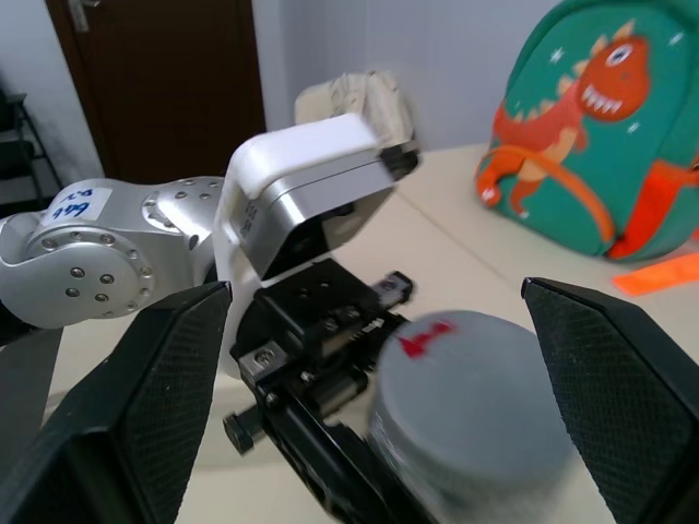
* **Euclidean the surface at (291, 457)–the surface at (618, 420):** 101 mm
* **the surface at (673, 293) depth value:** 373 mm
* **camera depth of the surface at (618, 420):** 68 mm
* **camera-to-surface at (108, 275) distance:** 195 mm
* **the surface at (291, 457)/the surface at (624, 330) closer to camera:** the surface at (624, 330)
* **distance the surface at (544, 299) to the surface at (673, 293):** 374 mm
